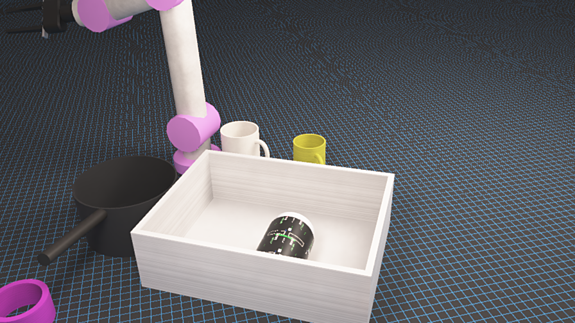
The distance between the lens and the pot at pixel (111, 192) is 44 in.
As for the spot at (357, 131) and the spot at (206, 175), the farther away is the spot at (357, 131).
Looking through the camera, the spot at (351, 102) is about 64 in away.
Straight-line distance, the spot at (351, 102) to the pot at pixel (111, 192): 32 in.
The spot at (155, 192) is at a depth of 45 in.
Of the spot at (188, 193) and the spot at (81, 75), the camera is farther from the spot at (81, 75).
